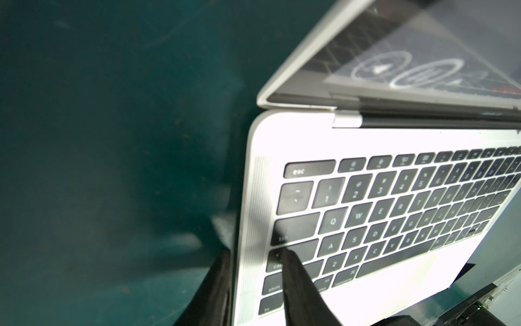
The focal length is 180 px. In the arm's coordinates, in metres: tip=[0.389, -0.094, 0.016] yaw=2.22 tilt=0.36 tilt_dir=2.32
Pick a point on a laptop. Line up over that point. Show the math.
Laptop: pixel (382, 173)
Spot straight below the gripper: (257, 261)
Error right in the image ≈ 0.069 m
Error up in the image ≈ 0.038 m
Image right, in the arm's axes = (cos(yaw), sin(yaw)) = (cos(2.22), sin(2.22)) = (-0.605, 0.797)
Image up, in the arm's axes = (-sin(yaw), cos(yaw)) = (-0.797, -0.605)
Move = error right × image right + error up × image up = 0.069 × (-0.605, 0.797) + 0.038 × (-0.797, -0.605) = (-0.072, 0.032) m
Target = tip + move = (0.389, -0.094) + (-0.072, 0.032) = (0.317, -0.062) m
Distance to move = √((-0.072)² + 0.032²) = 0.079 m
Lined up to begin with (within 0.02 m)? 0.079 ≥ 0.02, so no
